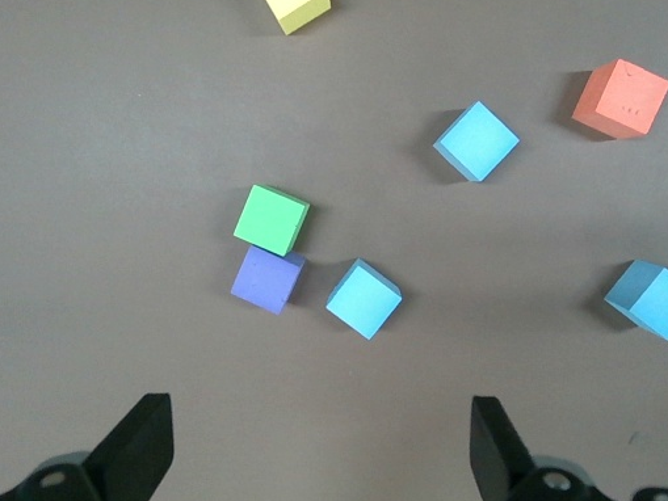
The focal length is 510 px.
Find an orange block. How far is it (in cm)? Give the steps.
Location: (621, 100)
Endpoints: (586, 84), (655, 116)
Size in pixels = √((655 − 586)² + (116 − 84)²) = 76 px
Actual size ≈ 8.1 cm
Depth = focal length × actual size ÷ size in pixels = 510 × 8.1 ÷ 76 = 54.4 cm
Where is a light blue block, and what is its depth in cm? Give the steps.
Location: (478, 140)
Endpoints: (454, 166), (498, 120)
Size in pixels = √((498 − 454)² + (166 − 120)²) = 64 px
Actual size ≈ 6.7 cm
Depth = focal length × actual size ÷ size in pixels = 510 × 6.7 ÷ 64 = 53.4 cm
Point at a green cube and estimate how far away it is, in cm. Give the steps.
Location: (272, 219)
Endpoints: (244, 208), (299, 231)
Size in pixels = √((299 − 244)² + (231 − 208)²) = 60 px
Actual size ≈ 6.4 cm
Depth = focal length × actual size ÷ size in pixels = 510 × 6.4 ÷ 60 = 54.4 cm
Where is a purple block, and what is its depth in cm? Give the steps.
Location: (265, 278)
Endpoints: (241, 264), (293, 287)
Size in pixels = √((293 − 241)² + (287 − 264)²) = 57 px
Actual size ≈ 6.2 cm
Depth = focal length × actual size ÷ size in pixels = 510 × 6.2 ÷ 57 = 55.5 cm
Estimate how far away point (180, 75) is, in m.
0.595
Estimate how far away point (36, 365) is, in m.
0.633
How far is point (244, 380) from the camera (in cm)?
63.3
